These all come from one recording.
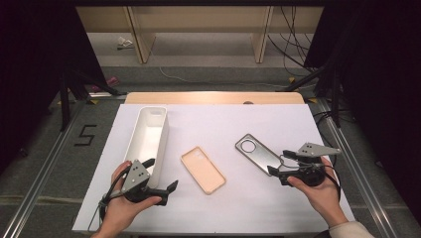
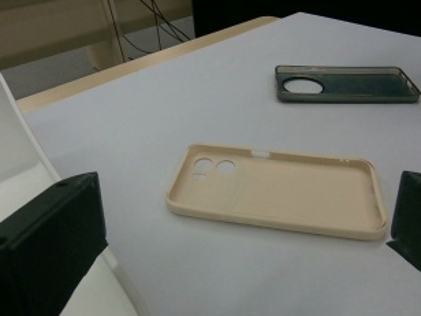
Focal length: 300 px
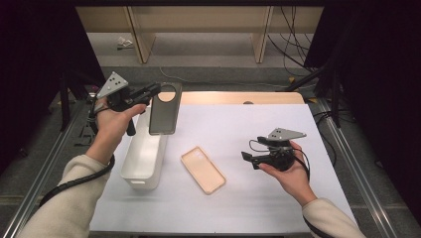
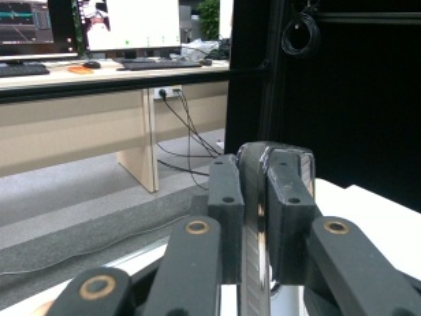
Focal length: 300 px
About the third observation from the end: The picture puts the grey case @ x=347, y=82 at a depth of 37.8 cm.
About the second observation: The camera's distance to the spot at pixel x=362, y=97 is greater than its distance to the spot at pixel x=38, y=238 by 28.6 cm.
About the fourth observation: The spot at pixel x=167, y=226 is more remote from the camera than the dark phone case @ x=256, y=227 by 150.8 cm.
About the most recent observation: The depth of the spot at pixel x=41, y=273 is 131.8 cm.
